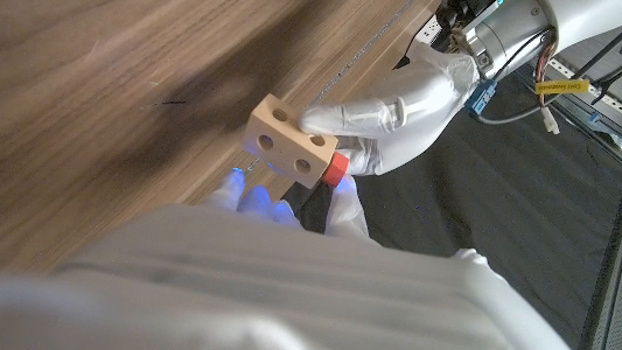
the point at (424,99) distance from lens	21.1 cm
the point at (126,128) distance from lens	20.0 cm
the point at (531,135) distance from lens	83.7 cm
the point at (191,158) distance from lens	28.2 cm
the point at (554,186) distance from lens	77.7 cm
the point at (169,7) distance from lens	17.3 cm
